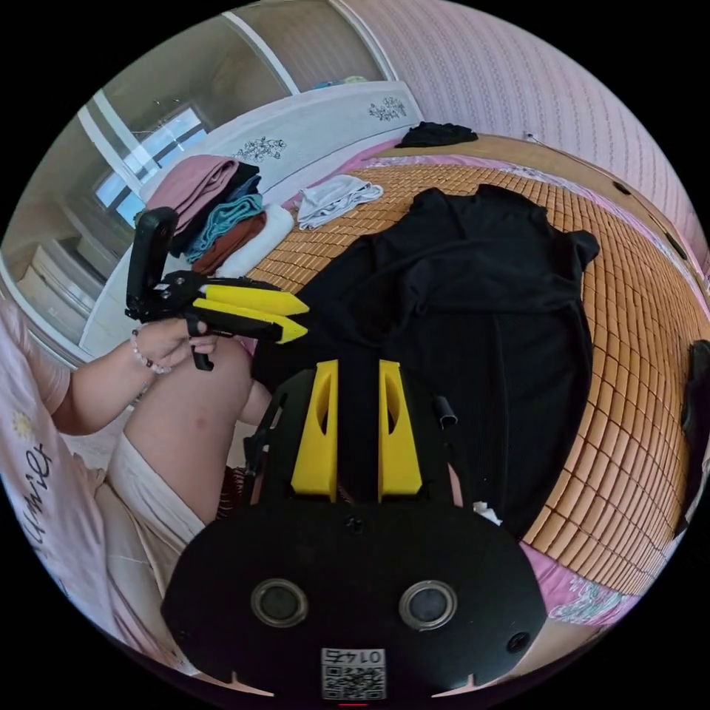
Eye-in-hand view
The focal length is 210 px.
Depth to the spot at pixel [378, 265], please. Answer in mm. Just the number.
331
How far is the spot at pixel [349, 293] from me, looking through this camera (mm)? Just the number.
331
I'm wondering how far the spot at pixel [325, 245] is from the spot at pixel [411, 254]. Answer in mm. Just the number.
247
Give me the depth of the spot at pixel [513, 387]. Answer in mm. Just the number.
190
